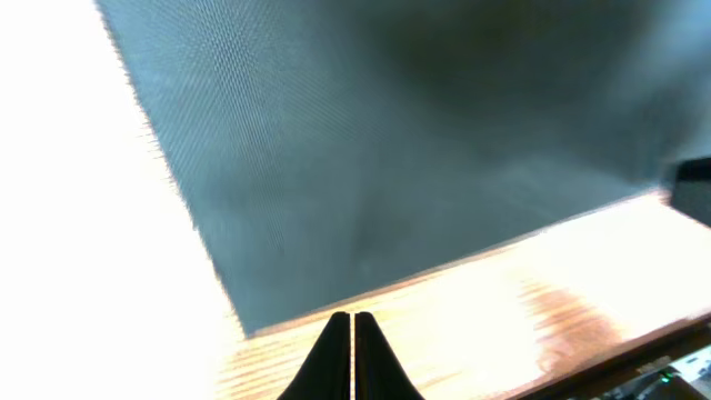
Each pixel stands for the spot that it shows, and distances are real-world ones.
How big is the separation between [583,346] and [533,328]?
0.091 meters

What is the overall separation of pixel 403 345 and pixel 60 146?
236mm

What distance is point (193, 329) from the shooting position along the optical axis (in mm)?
204

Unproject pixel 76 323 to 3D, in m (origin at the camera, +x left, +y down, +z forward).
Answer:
(0.142, 0.062, 0.181)

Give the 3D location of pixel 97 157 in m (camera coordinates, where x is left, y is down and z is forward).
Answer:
(0.108, -0.018, 0.150)

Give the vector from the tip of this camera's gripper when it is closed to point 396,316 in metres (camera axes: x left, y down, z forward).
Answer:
(-0.029, 0.046, 0.155)

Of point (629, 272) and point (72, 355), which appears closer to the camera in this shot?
point (72, 355)

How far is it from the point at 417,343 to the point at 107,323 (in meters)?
0.200

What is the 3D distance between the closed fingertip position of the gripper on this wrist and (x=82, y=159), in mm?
135

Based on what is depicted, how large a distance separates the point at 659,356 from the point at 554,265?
9.62 inches

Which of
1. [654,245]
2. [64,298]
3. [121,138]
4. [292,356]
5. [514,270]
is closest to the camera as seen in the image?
[121,138]

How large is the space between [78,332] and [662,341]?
0.539 metres

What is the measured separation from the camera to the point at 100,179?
0.505ft

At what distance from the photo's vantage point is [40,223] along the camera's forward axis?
0.155 metres

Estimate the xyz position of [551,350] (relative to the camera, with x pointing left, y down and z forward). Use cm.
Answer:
(-18.7, 14.2, 34.0)

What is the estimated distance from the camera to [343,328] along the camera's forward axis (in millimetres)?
82

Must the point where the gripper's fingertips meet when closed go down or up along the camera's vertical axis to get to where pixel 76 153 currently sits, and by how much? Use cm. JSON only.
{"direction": "up", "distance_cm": 5.3}

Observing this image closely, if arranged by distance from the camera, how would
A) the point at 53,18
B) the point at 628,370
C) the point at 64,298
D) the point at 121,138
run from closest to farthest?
the point at 53,18
the point at 121,138
the point at 64,298
the point at 628,370

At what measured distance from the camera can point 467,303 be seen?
0.878 feet

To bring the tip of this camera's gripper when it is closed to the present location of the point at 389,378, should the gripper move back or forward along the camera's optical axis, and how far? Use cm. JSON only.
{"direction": "back", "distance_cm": 3.5}

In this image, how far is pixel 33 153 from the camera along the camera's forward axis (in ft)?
0.467

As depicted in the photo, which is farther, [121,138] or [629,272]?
[629,272]

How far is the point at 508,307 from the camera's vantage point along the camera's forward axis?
28.6 centimetres

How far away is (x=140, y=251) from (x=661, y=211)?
373mm

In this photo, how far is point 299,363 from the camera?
0.243 m

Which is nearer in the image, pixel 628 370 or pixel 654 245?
pixel 654 245

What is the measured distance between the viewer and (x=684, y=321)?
1.322 ft
